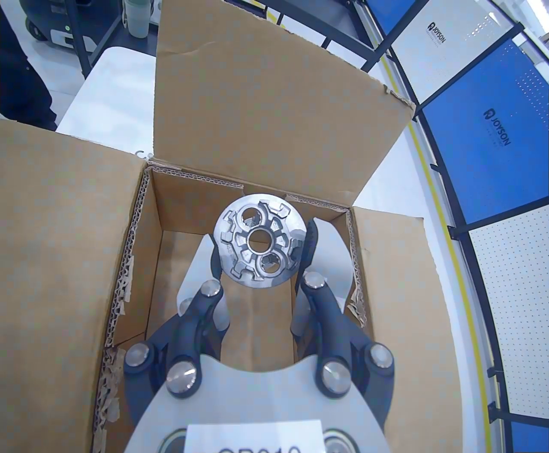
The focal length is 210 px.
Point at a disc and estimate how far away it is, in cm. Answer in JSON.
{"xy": [239, 234], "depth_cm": 11.6}
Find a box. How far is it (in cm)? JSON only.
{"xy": [266, 107], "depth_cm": 16.6}
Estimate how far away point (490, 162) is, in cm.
163.0
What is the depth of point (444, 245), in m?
1.672
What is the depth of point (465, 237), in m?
1.730
